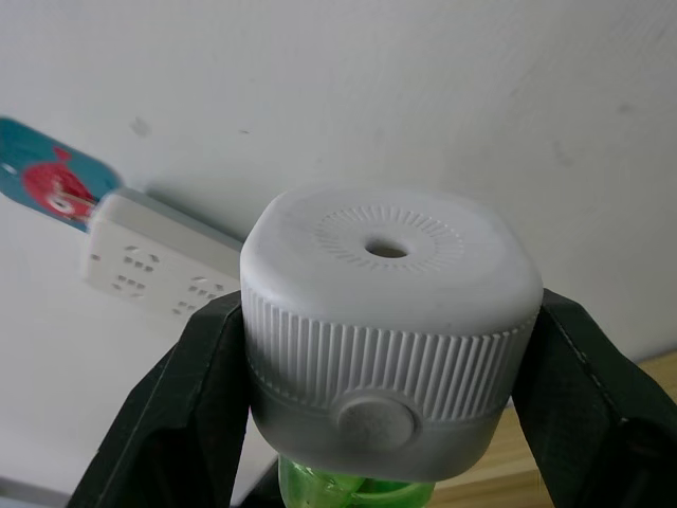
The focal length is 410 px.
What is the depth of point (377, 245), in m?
0.086
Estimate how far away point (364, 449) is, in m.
0.075
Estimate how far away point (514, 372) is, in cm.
7.4
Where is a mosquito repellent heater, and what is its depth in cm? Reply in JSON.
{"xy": [388, 316], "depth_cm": 6.4}
